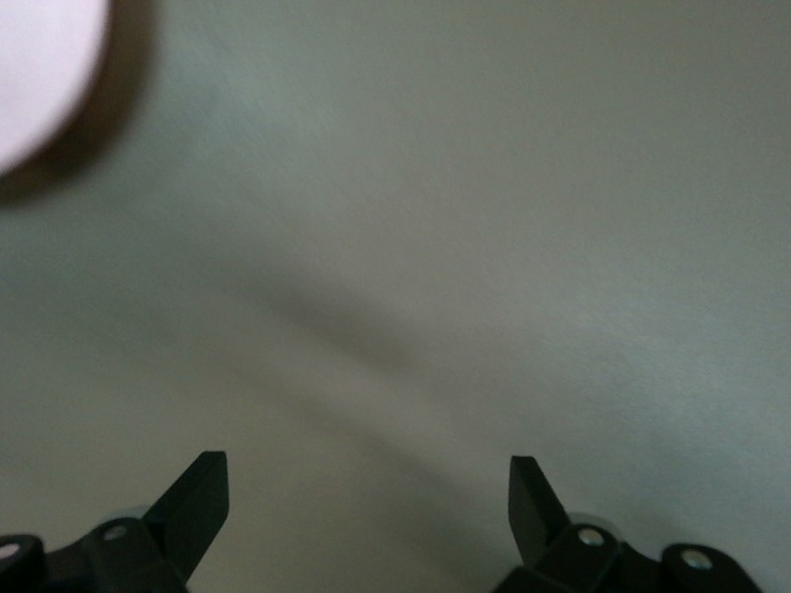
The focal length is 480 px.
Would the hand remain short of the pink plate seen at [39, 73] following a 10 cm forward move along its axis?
no
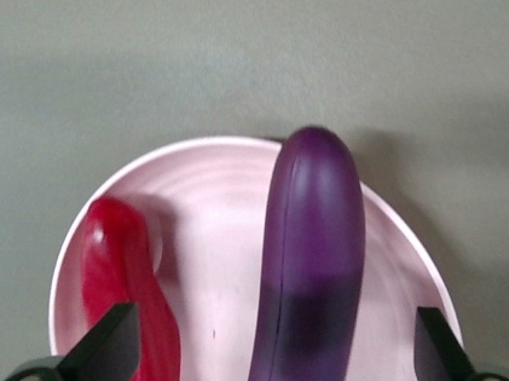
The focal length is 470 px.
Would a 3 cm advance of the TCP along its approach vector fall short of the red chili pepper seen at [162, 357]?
yes
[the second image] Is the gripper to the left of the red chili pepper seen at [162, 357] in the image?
no
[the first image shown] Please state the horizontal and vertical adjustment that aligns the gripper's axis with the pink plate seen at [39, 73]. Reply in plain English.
To point right at the pink plate seen at [39, 73], I need to shift 16.7 cm to the left and 16.8 cm up.
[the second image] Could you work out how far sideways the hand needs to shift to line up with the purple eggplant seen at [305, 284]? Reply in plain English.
The side offset from the fingertips to the purple eggplant seen at [305, 284] works out to 1.0 cm to the right.
